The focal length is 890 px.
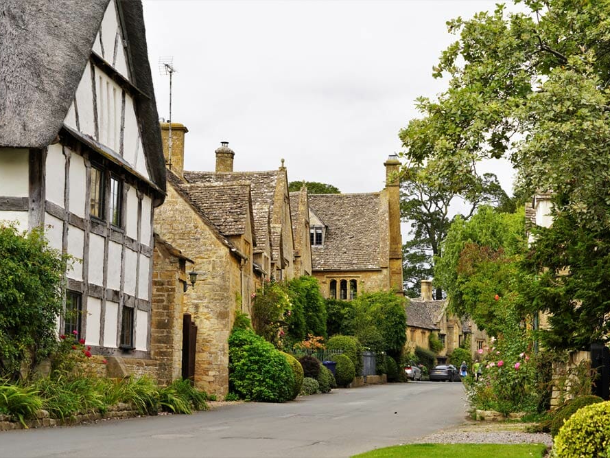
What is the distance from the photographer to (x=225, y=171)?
48835mm

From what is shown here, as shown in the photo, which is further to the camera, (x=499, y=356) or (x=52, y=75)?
(x=499, y=356)

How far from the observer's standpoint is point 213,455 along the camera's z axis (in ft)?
38.5

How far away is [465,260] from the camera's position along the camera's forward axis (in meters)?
45.7

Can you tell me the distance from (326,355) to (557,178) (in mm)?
31805

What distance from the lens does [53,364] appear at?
17553 mm

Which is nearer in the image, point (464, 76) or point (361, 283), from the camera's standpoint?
point (464, 76)

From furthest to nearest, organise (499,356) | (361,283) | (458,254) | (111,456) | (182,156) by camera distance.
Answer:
(361,283) > (458,254) > (182,156) > (499,356) > (111,456)

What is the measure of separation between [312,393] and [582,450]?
2581 centimetres

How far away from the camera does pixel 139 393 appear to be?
19977 mm

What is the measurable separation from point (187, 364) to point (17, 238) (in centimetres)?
1293

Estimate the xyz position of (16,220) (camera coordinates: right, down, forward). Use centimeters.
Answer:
(-562, -17, 1721)

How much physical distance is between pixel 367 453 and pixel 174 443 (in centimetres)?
301

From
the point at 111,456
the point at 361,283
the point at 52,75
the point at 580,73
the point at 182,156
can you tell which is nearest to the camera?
the point at 111,456

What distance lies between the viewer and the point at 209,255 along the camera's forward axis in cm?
2949

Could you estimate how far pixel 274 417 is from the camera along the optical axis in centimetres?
2039

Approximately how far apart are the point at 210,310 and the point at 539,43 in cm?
1596

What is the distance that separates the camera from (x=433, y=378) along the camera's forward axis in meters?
63.6

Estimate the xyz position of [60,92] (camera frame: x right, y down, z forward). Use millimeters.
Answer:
(-4931, -2748, 17819)

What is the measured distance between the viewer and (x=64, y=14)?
1896cm

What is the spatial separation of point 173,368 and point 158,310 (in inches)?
67.3

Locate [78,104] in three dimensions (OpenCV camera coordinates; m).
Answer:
(-4.96, -2.73, 19.38)

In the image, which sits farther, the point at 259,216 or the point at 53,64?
the point at 259,216
